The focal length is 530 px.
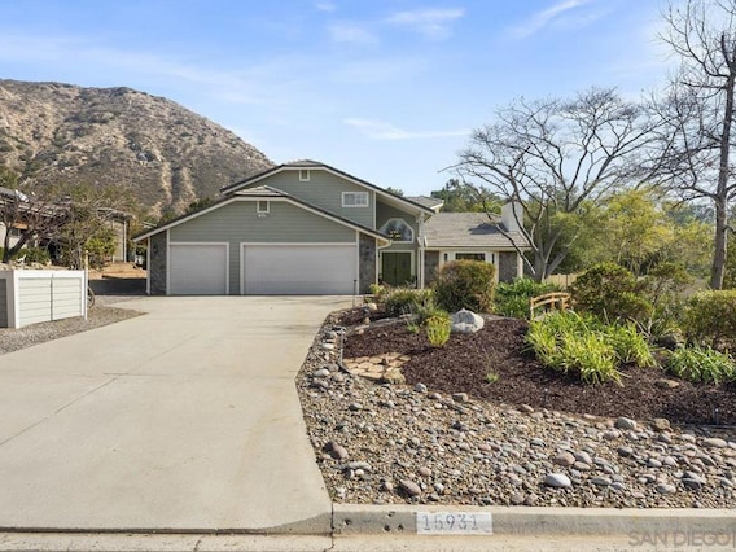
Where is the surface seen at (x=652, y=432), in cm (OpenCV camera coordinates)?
(258, 141, 482)

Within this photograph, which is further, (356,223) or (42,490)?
(356,223)

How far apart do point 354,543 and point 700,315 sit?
257 inches

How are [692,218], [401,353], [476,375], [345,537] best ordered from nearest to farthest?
1. [345,537]
2. [476,375]
3. [401,353]
4. [692,218]

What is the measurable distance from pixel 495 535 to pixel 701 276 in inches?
627

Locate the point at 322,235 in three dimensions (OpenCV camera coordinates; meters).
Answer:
(-1.87, -1.66, 21.65)

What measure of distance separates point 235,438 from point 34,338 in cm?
683

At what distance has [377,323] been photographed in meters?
10.1

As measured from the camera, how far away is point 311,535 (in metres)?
3.30

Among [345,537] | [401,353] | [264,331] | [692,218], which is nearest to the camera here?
[345,537]

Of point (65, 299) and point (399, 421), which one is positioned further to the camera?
point (65, 299)

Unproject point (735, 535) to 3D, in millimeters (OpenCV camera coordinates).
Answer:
(2310, 1634, 3342)

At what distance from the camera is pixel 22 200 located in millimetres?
21722

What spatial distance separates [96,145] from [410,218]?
54.6 m

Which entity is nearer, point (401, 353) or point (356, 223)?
point (401, 353)

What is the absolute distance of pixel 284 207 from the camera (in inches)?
850

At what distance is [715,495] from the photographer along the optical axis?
370 cm

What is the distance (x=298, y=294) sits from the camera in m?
21.4

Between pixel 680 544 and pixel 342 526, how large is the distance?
209 centimetres

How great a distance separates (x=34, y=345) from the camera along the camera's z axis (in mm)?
8889

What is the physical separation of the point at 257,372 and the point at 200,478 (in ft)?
10.6

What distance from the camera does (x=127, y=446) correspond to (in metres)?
4.44

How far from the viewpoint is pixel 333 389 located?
6138 mm
